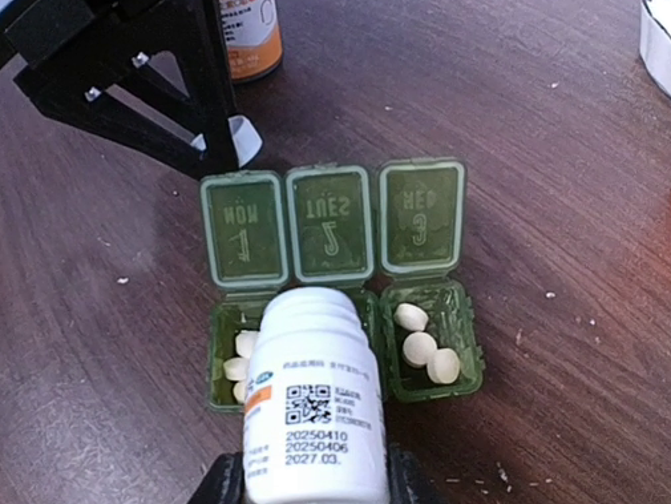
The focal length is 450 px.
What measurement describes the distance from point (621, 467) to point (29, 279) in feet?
0.876

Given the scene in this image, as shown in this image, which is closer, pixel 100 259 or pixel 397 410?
pixel 397 410

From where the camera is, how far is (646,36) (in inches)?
9.57

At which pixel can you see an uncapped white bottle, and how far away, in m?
(314, 415), 0.085 m

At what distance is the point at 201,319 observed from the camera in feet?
0.563

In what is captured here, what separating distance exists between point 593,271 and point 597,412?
6.2 centimetres

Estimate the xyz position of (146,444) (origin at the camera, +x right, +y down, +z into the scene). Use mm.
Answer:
(-67, 71, 144)

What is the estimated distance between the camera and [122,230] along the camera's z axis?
0.198 meters

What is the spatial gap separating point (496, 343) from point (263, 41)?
201mm

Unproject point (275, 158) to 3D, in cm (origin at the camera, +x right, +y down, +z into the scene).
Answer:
(-2.9, -4.6, 21.9)

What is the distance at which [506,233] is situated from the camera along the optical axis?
18.9 cm

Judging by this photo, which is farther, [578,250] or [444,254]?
[578,250]

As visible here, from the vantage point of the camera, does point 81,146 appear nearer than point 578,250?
No

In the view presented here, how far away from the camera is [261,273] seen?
0.504 ft

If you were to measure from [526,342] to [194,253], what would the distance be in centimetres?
14.2

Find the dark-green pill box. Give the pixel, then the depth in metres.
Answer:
(423, 382), 0.150 metres

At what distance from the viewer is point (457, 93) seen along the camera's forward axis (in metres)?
0.243

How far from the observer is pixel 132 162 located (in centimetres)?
22.3

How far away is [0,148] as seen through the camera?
9.50 inches
